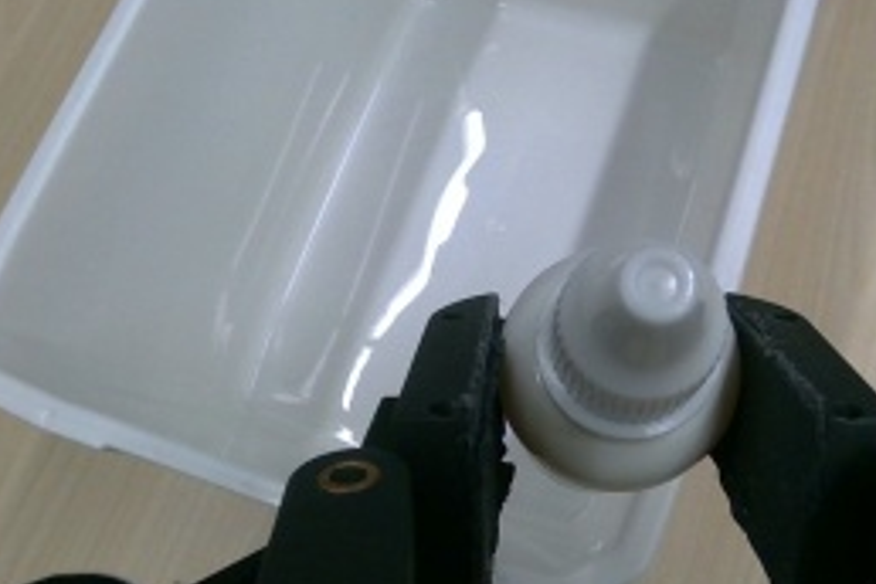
The breadth of the small white bottle is about 3.0 centimetres.
The small white bottle is at a depth of 8.2 centimetres.
